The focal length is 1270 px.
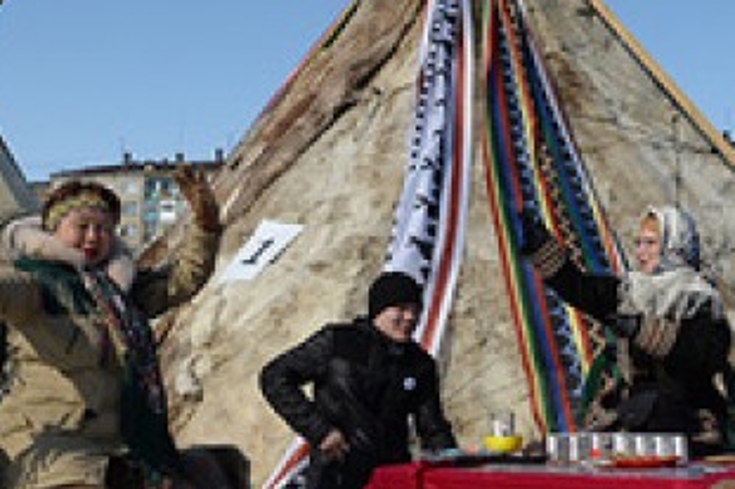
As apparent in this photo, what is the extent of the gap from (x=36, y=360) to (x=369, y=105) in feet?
14.5

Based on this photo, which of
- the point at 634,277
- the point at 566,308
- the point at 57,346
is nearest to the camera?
the point at 57,346

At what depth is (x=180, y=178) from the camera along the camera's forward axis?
13.3 feet

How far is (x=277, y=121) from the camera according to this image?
8.44m

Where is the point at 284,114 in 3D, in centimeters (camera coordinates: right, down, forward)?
(-54, -86, 842)

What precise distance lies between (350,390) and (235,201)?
10.4 ft

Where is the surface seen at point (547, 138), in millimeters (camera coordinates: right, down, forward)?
(1089, -644, 7637)

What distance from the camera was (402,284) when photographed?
499 cm

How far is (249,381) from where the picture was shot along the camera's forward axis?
268 inches

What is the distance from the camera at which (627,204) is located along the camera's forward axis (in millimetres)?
7667

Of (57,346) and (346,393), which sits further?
(346,393)

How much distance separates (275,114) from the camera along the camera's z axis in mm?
8582

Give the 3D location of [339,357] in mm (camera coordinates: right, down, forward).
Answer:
(-111, 448, 5014)

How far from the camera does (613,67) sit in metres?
8.54

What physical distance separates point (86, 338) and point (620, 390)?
2.19 meters

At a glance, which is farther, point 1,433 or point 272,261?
point 272,261

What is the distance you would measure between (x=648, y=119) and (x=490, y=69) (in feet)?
4.11

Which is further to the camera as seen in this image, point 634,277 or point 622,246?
point 622,246

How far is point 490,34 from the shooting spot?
25.6 ft

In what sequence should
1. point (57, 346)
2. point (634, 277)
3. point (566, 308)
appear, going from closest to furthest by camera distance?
point (57, 346) → point (634, 277) → point (566, 308)

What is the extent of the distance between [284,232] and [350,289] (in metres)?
0.74

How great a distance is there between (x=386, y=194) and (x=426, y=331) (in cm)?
100

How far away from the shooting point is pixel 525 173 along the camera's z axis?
7403 millimetres
